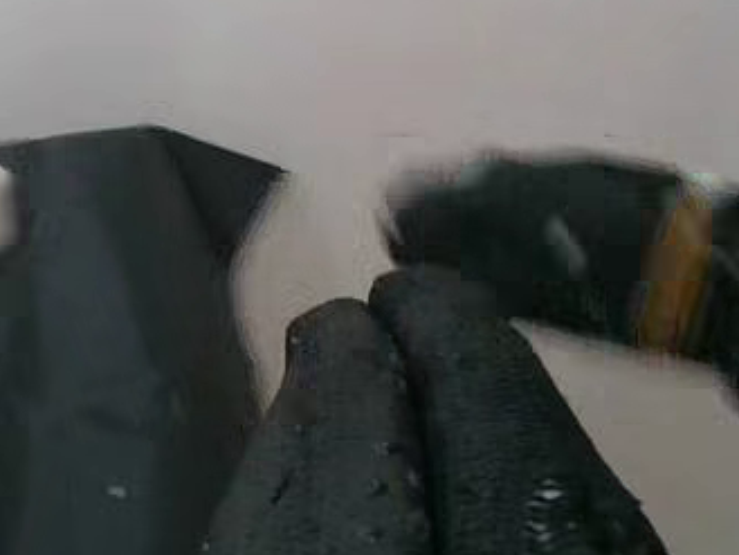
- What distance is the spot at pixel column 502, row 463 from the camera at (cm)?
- 6.5 centimetres
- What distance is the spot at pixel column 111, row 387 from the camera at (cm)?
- 37.1 centimetres
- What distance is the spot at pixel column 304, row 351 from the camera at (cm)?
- 8.2 centimetres
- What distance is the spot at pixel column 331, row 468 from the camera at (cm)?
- 6.5 centimetres
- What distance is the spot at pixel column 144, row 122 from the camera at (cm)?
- 61.3 centimetres
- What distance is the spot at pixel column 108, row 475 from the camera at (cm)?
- 32.2 centimetres
